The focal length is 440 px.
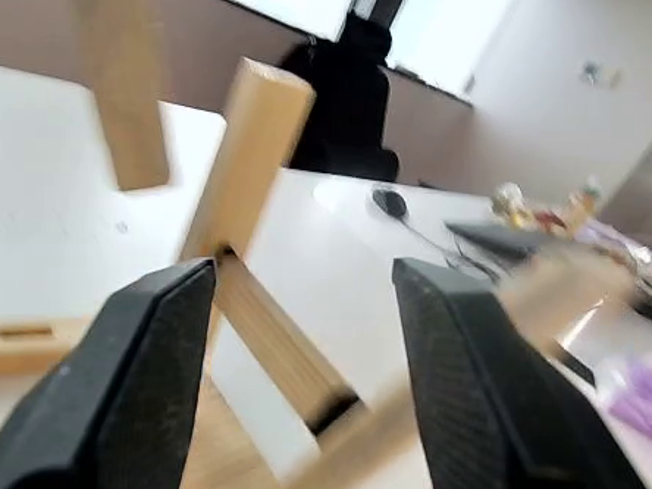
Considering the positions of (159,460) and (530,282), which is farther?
(530,282)

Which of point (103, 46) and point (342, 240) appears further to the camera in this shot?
point (342, 240)

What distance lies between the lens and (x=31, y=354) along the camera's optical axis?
11.28 inches

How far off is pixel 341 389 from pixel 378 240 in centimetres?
56.4

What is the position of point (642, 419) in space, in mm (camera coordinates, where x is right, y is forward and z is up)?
(375, 536, -207)

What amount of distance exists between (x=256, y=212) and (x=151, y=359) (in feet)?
0.606

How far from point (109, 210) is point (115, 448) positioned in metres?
0.488

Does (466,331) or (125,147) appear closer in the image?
(466,331)

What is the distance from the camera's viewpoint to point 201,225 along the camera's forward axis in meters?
0.232

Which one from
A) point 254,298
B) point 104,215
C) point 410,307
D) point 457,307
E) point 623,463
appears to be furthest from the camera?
point 104,215

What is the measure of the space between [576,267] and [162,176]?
0.125 m

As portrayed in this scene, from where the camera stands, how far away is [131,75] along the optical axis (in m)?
0.128

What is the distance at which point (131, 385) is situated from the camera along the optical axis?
6.3 cm

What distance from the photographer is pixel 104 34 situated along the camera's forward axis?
4.86 inches

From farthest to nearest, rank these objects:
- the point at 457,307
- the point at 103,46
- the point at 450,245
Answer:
the point at 450,245 > the point at 103,46 > the point at 457,307

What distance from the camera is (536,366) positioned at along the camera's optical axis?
66 millimetres

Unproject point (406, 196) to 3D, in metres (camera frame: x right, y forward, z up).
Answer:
(0.189, 1.060, 0.115)

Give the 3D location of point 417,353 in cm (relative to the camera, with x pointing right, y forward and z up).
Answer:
(1.8, 8.9, -2.2)

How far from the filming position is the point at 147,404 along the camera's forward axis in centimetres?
6.8

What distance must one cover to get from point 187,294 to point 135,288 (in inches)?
0.40

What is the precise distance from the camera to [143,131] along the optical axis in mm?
133

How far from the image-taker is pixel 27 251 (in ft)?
1.269

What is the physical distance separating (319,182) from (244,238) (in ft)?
2.099
